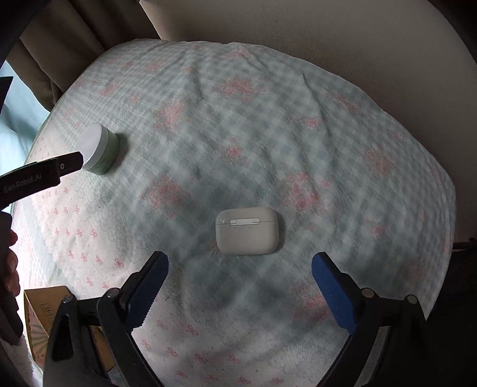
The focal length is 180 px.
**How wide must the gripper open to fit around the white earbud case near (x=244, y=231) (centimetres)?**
~5.7cm

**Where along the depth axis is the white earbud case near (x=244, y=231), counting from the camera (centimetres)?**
~16.1cm

